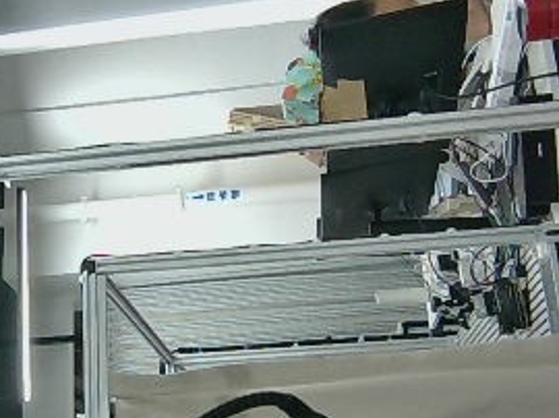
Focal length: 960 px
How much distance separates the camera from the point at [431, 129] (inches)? Around 55.4in.
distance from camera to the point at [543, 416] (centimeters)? Around 186.1cm.
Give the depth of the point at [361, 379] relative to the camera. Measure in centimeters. Around 190.8cm.
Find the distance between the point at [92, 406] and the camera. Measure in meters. Around 1.931m.
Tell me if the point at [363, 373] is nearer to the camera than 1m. No.
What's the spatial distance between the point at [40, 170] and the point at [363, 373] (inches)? Around 31.8in.
